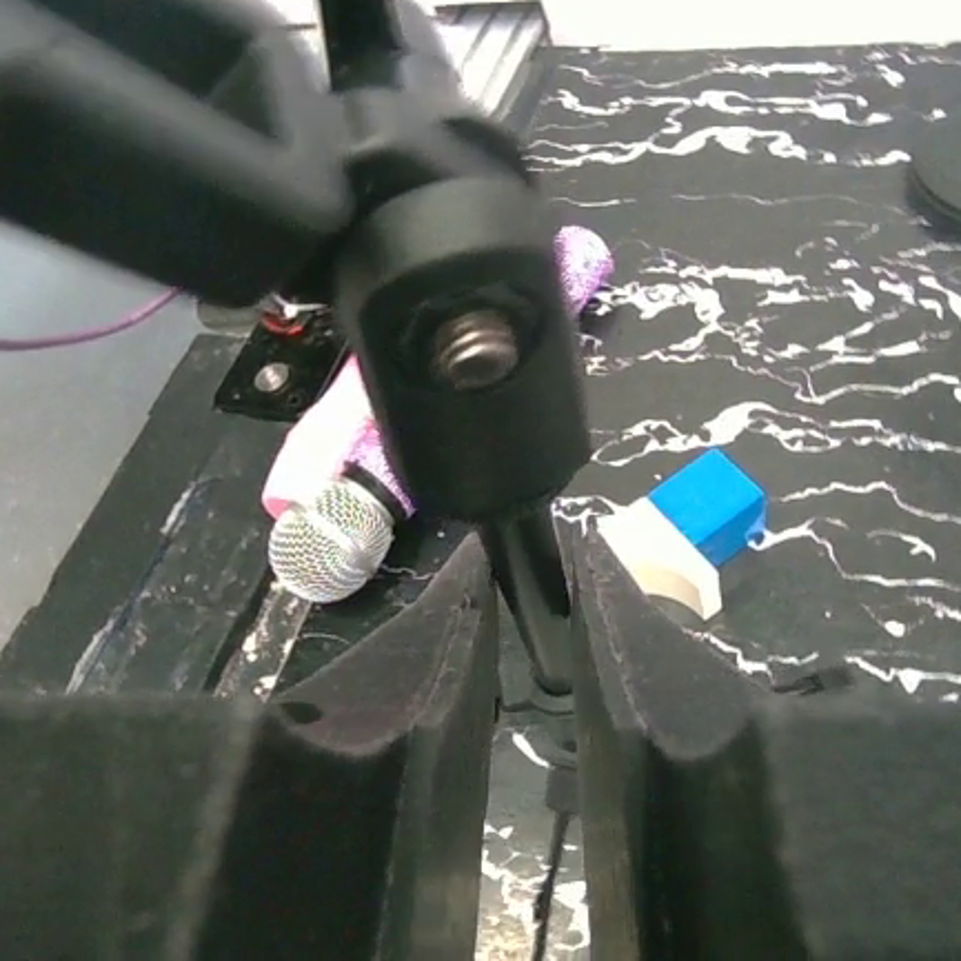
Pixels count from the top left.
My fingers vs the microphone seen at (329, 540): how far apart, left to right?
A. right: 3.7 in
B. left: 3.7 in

B. left: 3.7 in

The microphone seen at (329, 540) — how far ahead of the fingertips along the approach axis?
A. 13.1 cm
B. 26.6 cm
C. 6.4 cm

A. 13.1 cm

